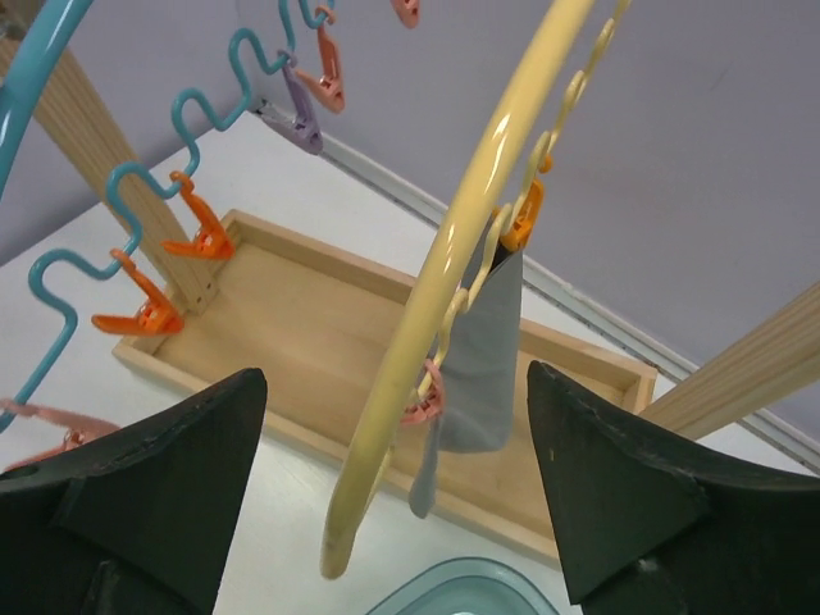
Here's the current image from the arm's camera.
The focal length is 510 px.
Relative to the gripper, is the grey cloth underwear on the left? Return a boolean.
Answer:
False
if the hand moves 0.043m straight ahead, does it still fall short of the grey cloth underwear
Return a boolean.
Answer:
True
